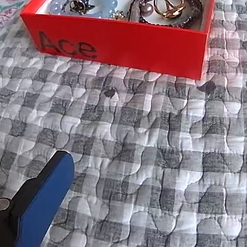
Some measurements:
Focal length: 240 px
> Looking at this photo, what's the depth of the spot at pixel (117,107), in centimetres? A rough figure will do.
I'd estimate 21 cm.
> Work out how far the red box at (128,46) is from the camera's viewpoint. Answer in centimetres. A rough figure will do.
Roughly 20 cm from the viewpoint.
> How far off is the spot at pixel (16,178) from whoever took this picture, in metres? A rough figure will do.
Somewhere near 0.19 m.
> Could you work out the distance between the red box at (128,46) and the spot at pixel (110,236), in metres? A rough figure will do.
It comes to 0.15 m.
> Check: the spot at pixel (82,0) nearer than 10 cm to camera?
No
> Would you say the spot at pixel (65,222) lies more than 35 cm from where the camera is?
No
